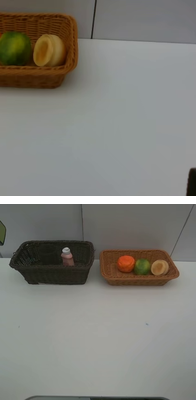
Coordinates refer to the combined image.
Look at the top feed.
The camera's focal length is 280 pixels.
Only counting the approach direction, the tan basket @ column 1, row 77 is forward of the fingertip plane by 15 inches.
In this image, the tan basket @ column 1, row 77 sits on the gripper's left.
